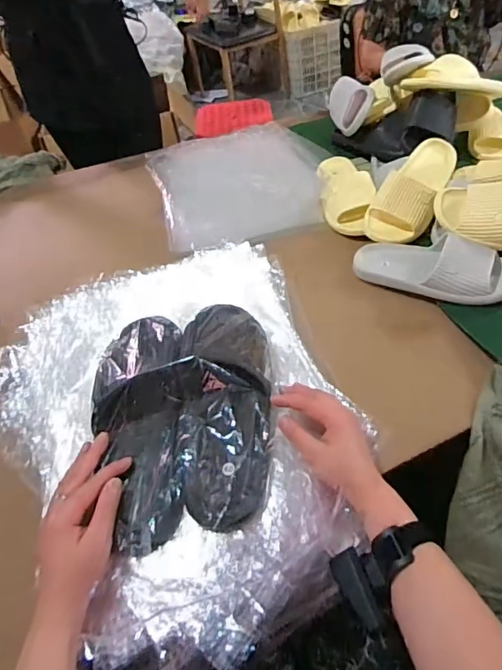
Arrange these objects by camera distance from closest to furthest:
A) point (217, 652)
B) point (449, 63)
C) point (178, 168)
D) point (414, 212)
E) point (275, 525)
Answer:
point (217, 652) < point (275, 525) < point (414, 212) < point (449, 63) < point (178, 168)

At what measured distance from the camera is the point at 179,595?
50.3 cm

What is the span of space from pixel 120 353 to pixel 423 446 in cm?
39.6

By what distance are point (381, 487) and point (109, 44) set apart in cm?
138.0

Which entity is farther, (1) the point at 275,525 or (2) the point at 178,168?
(2) the point at 178,168

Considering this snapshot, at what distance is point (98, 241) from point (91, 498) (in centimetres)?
70.1

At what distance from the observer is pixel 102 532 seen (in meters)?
0.526

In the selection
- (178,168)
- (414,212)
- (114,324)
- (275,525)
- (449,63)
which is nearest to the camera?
(275,525)

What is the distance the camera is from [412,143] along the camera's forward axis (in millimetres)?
900

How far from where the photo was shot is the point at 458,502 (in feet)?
2.018

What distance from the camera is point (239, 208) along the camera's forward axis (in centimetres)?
94.9

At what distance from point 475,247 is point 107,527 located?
24.34 inches

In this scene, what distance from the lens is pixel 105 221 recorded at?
1.110m

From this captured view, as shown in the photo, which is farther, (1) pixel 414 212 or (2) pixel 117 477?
(1) pixel 414 212

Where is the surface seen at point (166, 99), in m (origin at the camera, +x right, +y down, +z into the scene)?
(-0.417, -1.183, 2.264)

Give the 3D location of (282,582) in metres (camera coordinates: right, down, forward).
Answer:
(0.035, 0.232, 0.493)

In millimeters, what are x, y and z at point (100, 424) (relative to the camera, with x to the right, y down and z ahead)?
(-169, 97, 591)

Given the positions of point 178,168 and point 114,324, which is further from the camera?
point 178,168

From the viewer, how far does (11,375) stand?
2.133ft

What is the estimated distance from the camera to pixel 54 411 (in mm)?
637

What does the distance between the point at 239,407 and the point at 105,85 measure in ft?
4.006

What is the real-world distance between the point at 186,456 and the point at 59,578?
0.149 metres

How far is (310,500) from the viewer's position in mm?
545
